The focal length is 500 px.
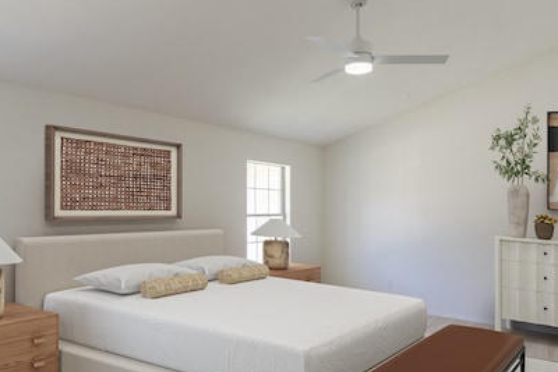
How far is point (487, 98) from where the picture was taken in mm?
5620

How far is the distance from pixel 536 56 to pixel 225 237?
12.8 ft

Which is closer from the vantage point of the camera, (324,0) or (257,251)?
(324,0)

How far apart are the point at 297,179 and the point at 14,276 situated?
376 cm

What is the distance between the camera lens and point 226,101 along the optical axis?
193 inches

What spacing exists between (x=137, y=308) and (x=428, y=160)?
13.3 ft

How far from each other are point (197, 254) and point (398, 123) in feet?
10.1

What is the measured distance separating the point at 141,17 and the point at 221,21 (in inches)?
21.2

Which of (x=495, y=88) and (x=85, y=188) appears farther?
(x=495, y=88)

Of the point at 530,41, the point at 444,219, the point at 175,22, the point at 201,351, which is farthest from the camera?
the point at 444,219

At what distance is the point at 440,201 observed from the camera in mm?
5901

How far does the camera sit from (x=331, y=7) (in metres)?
3.64

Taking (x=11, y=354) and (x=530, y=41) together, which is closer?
(x=11, y=354)

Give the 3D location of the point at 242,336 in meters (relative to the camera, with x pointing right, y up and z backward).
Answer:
(-0.20, -0.81, -2.62)

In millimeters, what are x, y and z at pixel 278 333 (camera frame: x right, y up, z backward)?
(-3, -805, -2655)

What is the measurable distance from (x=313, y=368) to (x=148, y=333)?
1.14m

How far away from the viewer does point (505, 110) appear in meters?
5.48

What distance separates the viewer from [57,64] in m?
3.68

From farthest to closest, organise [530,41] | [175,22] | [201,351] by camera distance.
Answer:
1. [530,41]
2. [175,22]
3. [201,351]

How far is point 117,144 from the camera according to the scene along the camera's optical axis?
4.47m

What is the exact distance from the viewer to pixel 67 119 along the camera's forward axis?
4139 mm

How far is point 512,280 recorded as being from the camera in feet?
16.1

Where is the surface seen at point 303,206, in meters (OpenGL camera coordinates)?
(0.34, -0.29, -6.76)
